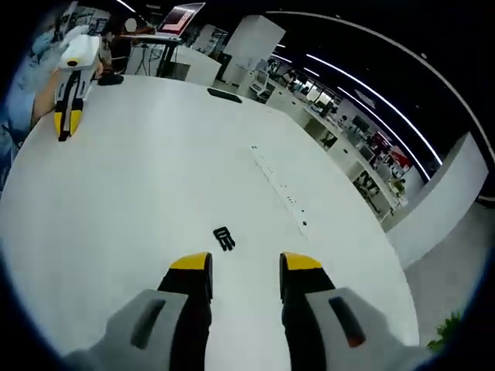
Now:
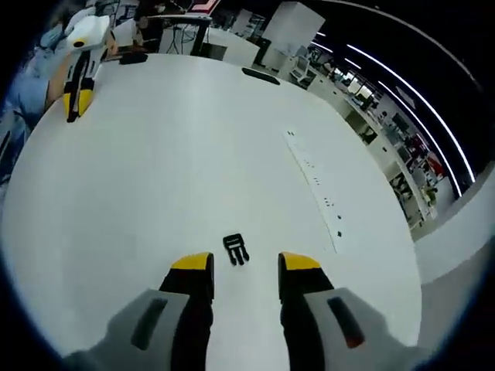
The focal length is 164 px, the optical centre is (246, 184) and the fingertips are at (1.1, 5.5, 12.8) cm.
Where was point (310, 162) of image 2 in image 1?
[274, 170]
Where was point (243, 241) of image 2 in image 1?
[228, 232]
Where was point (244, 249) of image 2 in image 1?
[230, 239]
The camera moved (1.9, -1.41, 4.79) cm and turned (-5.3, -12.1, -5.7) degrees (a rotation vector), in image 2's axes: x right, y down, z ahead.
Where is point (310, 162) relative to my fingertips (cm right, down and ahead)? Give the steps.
In image 1: (274, 170)
Lens distortion: small
Corrected for the turn = (274, 170) rotated by (5.3, 12.1, 5.7) degrees = (314, 158)
Parallax in x = 314 − 310 = 4 px, too small to triangulate
Estimated depth ≈ 29.7 cm
Right of the camera ≈ 12.3 cm
Down from the camera ≈ -4.2 cm
From the fingertips = (right, down, depth) − fingertips = (12.3, -4.2, 29.7) − (1.1, 5.5, 12.8) = (11.2, -9.7, 16.9) cm
Would closing now pinch that exact spot? no
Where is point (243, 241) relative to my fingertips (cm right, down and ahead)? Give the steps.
In image 1: (228, 232)
Lens distortion: small
Corrected for the turn = (228, 232) rotated by (5.3, 12.1, 5.7) degrees = (259, 216)
Parallax in y = 216 − 241 = -25 px
Pixels from centre = 216 − 184 = 32 px
Depth = (focal length × move down − pixels from centre × move ahead) / parallax = (164 × (-1.41) − 32 × 4.79) / (-25) = (-231.24 − 153.28) / (-25) = -384.52 / (-25) = 15.4 cm
Right of the camera ≈ -0.4 cm
Down from the camera ≈ 5.6 cm
From the fingertips = (right, down, depth) − fingertips = (-0.4, 5.6, 15.4) − (1.1, 5.5, 12.8) = (-1.5, 0.1, 2.6) cm
Would closing now pinch that exact spot? no
